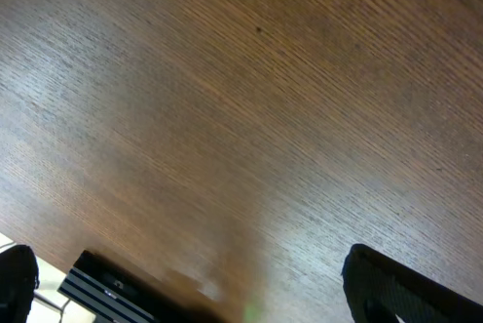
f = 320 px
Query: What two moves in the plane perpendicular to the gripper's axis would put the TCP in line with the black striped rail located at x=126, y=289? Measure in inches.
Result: 2.7 left, then 7.6 down
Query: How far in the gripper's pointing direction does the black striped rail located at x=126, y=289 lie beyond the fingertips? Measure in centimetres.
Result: 15.0
